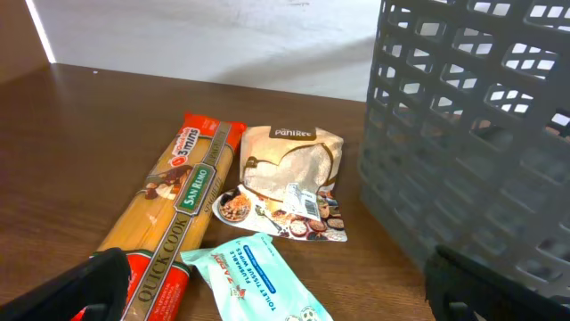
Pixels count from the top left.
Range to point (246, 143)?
approximately 0.416m

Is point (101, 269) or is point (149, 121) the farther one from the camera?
point (149, 121)

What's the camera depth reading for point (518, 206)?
approximately 0.166m

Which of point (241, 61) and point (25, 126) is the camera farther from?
point (241, 61)

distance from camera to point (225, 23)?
approximately 0.552m

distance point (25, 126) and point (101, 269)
approximately 0.496m

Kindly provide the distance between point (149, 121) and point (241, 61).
approximately 0.229m

